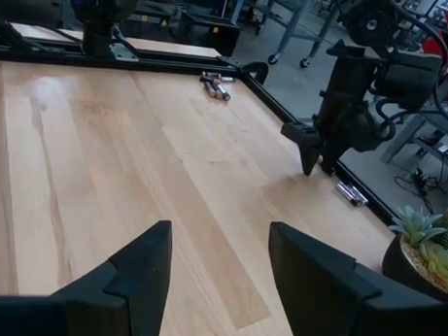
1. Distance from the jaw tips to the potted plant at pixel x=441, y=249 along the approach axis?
0.226 meters
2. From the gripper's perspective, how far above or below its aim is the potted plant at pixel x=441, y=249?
0.159 meters down
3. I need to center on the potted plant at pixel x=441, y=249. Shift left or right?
right
